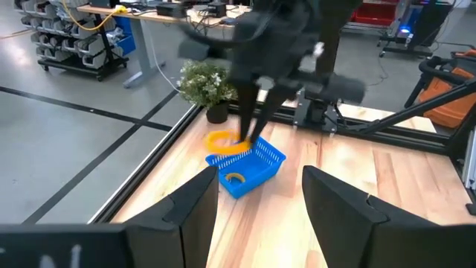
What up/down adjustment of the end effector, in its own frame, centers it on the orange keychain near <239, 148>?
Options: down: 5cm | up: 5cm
down: 5cm
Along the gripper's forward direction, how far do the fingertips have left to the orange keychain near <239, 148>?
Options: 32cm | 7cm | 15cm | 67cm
15cm
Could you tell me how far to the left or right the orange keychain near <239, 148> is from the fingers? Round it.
left: 1cm
